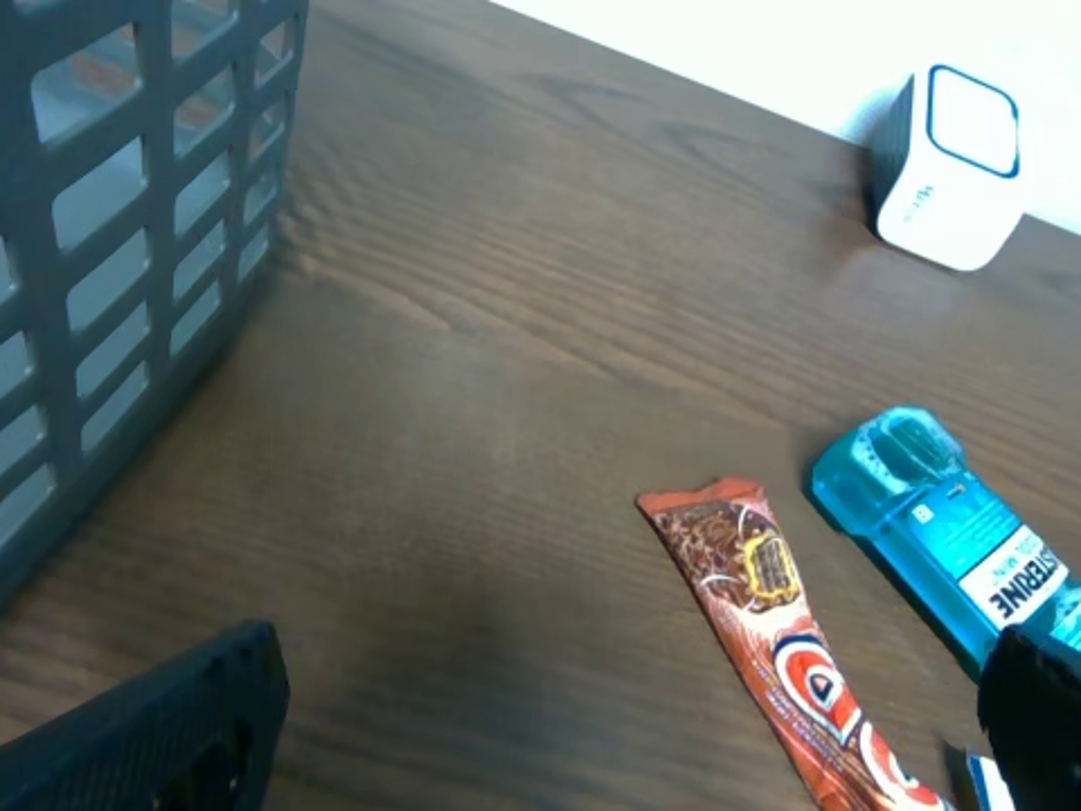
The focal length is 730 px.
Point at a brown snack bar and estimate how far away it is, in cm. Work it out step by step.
Pixel: (717, 528)
Edge pixels: (744, 681), (821, 635)
Apparent size = √((821 − 744)² + (681 − 635)²) = 90 px
Physical size ≈ 3.1 cm
Distance from the camera = focal length × physical size ÷ apparent size = 730 × 3.1 ÷ 90 = 25.1 cm
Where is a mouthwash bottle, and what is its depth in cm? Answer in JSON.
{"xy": [901, 494], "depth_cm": 29.0}
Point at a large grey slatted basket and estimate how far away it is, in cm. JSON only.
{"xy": [100, 109], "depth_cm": 13.0}
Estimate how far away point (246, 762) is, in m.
0.09
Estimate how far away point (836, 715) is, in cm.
24.2
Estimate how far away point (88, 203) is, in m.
0.14
